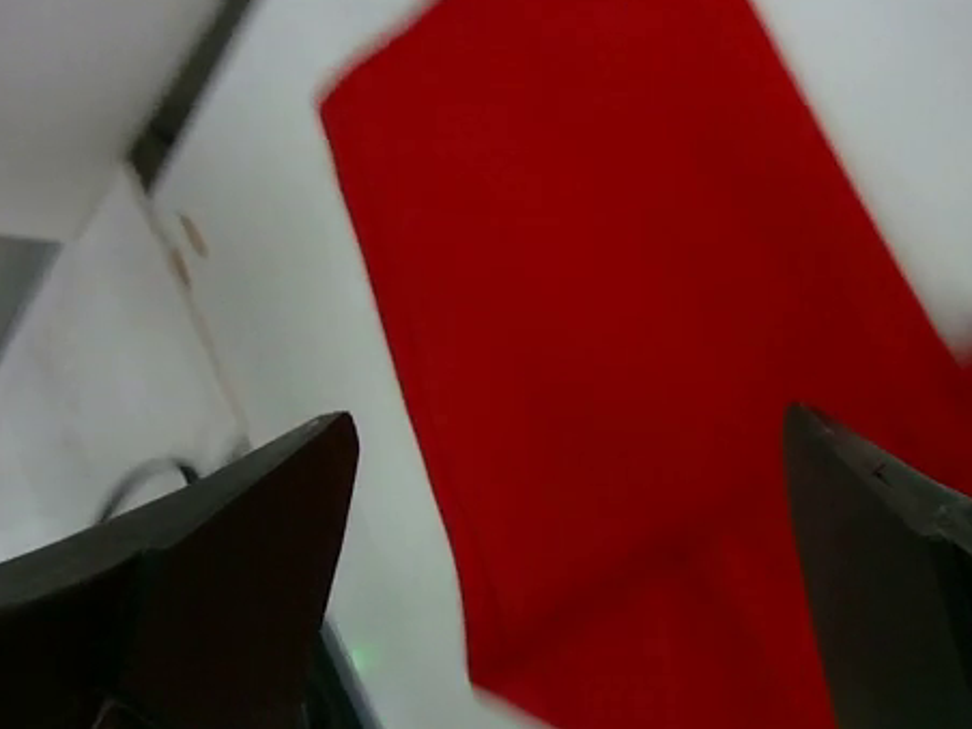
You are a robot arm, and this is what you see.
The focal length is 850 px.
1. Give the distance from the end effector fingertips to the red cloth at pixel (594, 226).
0.132 metres
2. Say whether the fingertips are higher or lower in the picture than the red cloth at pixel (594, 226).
lower
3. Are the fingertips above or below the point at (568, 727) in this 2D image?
above
